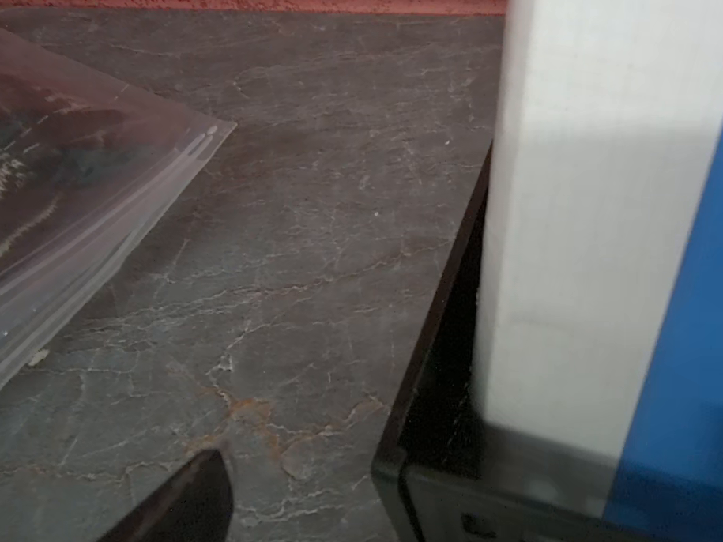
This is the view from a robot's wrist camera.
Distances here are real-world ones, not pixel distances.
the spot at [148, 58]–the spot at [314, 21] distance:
12.0 centimeters
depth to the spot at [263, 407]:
23.5 centimeters
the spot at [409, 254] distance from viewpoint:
26.5 centimeters
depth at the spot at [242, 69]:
39.0 centimeters
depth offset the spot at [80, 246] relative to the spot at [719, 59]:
20.0 centimeters
